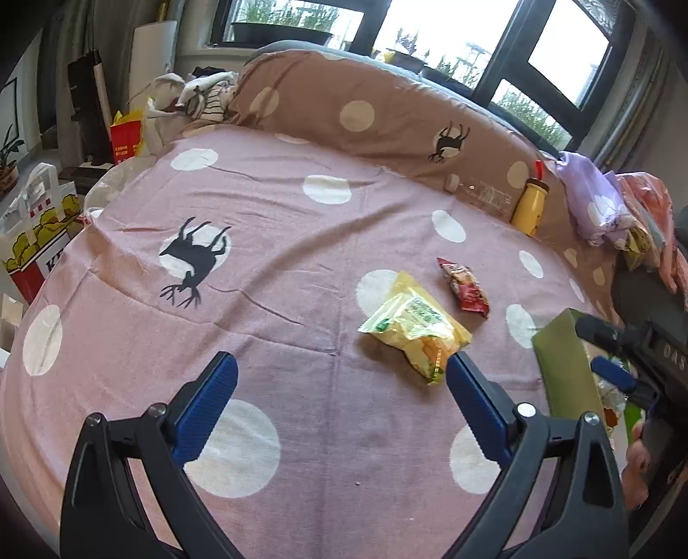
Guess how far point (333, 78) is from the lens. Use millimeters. 411 millimeters.
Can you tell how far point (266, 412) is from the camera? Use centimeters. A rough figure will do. 16 centimeters.
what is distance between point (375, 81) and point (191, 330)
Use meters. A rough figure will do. 0.53 meters.
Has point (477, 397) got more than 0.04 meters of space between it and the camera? Yes.
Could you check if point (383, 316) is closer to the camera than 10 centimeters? No.
